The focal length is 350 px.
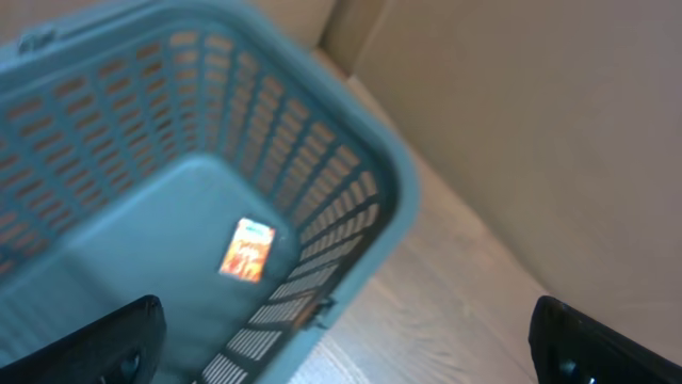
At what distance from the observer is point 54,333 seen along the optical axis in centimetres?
37.8

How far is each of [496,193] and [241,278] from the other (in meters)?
0.494

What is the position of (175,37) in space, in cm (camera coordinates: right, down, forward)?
(-15.7, -14.6, 32.4)

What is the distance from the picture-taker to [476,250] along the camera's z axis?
2.160 feet

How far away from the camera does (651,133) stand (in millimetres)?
443

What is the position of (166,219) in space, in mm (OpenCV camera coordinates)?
(-234, 35, 460)

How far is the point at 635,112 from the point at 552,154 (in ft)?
0.401

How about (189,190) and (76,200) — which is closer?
(76,200)

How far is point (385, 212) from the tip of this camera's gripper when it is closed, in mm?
218

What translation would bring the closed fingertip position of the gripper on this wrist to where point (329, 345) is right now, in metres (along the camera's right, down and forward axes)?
(-0.017, 0.186, 0.405)

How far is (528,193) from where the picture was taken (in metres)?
0.619

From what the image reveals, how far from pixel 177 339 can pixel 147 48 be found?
32.3cm

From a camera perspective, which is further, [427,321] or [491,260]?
[491,260]

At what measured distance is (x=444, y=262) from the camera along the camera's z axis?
62.3 cm

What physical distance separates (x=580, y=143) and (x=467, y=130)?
0.184 meters

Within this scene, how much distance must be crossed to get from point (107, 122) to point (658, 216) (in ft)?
2.309

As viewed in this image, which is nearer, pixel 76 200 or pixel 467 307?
pixel 76 200

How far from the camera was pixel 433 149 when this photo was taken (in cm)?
71.1

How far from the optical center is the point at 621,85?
44.0 centimetres

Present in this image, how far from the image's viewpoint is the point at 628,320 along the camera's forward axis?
609 mm

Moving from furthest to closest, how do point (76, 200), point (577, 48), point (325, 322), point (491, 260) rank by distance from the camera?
1. point (491, 260)
2. point (577, 48)
3. point (76, 200)
4. point (325, 322)

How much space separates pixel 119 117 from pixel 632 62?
0.590 meters

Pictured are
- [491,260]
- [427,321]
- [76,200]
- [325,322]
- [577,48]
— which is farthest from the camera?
[491,260]

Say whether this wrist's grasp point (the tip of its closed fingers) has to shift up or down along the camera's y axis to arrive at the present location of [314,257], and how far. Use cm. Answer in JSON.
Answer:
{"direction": "down", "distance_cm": 4.4}

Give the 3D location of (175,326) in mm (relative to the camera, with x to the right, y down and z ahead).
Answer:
(-202, 162, 417)

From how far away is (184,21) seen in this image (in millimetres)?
317

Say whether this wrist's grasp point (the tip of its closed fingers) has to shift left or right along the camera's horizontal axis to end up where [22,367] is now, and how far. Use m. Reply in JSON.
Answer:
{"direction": "left", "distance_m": 0.054}
